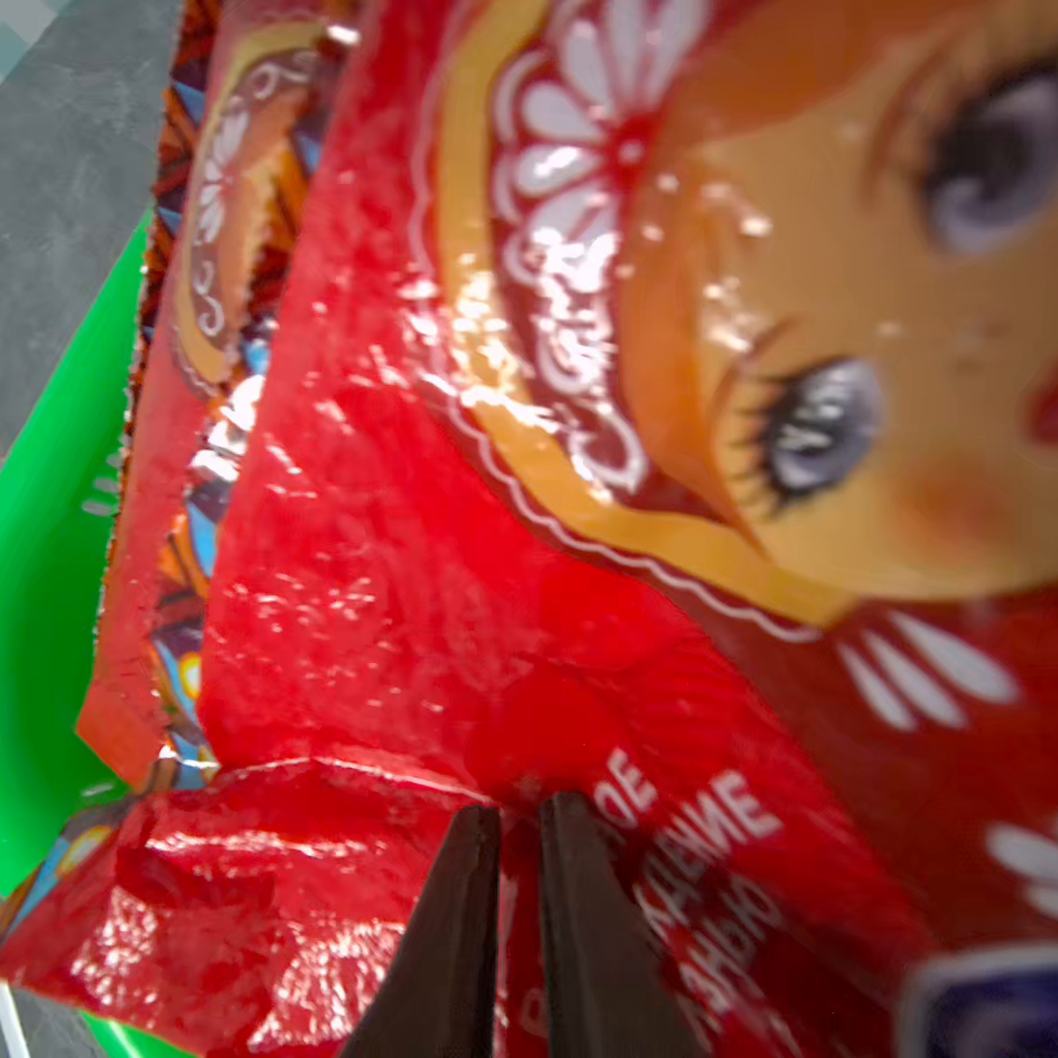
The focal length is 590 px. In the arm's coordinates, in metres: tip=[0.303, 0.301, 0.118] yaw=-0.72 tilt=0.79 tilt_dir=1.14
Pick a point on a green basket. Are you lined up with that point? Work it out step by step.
Green basket: at (25, 773)
Where the gripper would land if lowered vertically: (524, 852)
Error right in the image ≈ -0.137 m
Error up in the image ≈ 0.003 m
Image right, in the arm's axes = (cos(yaw), sin(yaw)) = (cos(-0.72), sin(-0.72)) = (0.752, -0.659)
Image up, in the arm's axes = (-sin(yaw), cos(yaw)) = (0.659, 0.752)
Move = error right · image right + error up · image up = -0.137 · (0.752, -0.659) + 0.003 · (0.659, 0.752) = (-0.101, 0.093) m
New position = tip + move = (0.303, 0.301) + (-0.101, 0.093) = (0.202, 0.394) m
Length of the move = √((-0.101)² + 0.093²) = 0.137 m
Lined up (within 0.02 m)? 0.137 ≥ 0.02, so no
